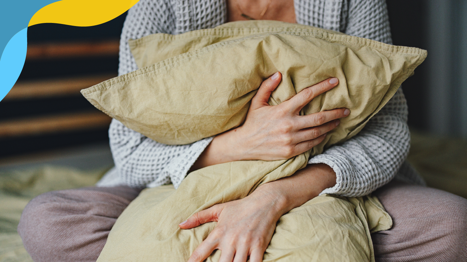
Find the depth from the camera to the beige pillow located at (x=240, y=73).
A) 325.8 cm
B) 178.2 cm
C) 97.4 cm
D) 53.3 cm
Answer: D
